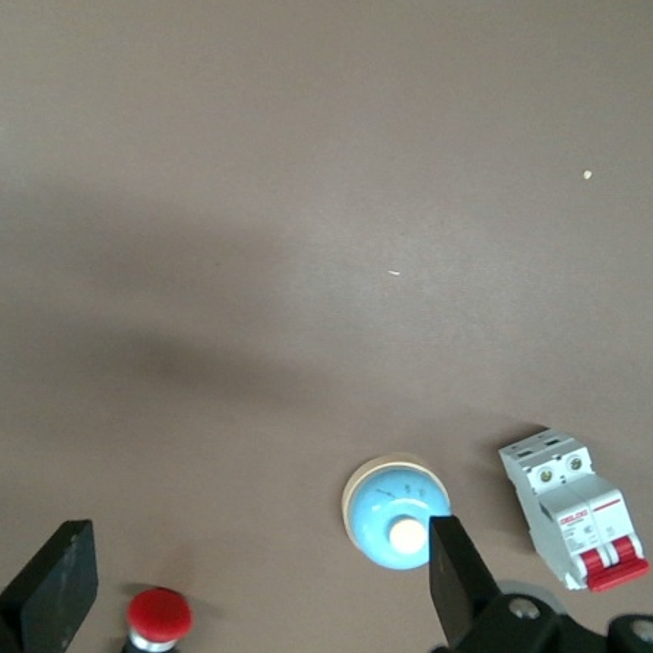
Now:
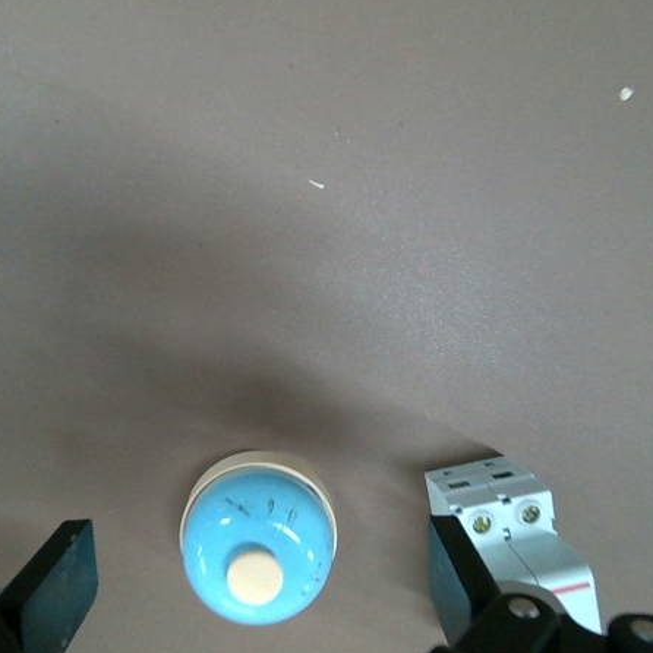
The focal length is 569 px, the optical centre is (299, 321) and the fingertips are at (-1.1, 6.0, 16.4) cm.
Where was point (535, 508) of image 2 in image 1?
[578, 460]
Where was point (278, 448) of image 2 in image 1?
[398, 451]
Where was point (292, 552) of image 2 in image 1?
[427, 516]
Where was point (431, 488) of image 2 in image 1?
[505, 459]
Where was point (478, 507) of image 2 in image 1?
[541, 465]
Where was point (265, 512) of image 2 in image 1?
[405, 493]
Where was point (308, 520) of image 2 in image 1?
[432, 494]
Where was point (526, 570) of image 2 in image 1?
[579, 499]
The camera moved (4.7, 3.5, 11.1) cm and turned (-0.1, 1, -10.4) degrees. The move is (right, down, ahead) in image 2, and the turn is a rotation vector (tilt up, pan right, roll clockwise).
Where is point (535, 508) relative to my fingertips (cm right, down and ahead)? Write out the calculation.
Same point in image 1: (578, 460)
Lens distortion: small
With the camera's turn undone = (578, 460) rotated by (0.1, -1, 10.4) degrees = (536, 505)
Parallax in y = 505 − 508 = -3 px, too small to triangulate
Depth ≈ 19.7 cm
Right of the camera ≈ 8.3 cm
Down from the camera ≈ 6.6 cm
Offset = (right, down, depth) − fingertips = (8.3, 6.6, 19.7) − (-1.1, 6.0, 16.4) = (9.4, 0.6, 3.3) cm
If I closed now, would that point be between the fingertips? no
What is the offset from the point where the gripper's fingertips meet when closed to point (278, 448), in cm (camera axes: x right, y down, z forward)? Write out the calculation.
Same point in image 1: (398, 451)
Lens distortion: small
With the camera's turn undone = (398, 451) rotated by (0.1, -1, 10.4) degrees = (363, 464)
Parallax in x = 363 − 278 = 85 px
Pixels from centre = 363 − 299 = 64 px
Depth = (focal length × move right − pixels from centre × move ahead) ÷ parallax = (569 × 4.7 − 64 × 11.1) ÷ 85 = (2674.3 − 710.4) ÷ 85 = 1963.9 ÷ 85 = 23.1 cm
Right of the camera = (x − centre x) × depth ÷ focal length = (278 − 299) × 23.1 ÷ 569 = -0.9 cm
Down from the camera = (y − centre y) × depth ÷ focal length = (448 − 321) × 23.1 ÷ 569 = 5.2 cm
Offset = (right, down, depth) − fingertips = (-0.9, 5.2, 23.1) − (-1.1, 6.0, 16.4) = (0.2, -0.8, 6.7) cm
If I closed now, would that point be between the fingertips? no
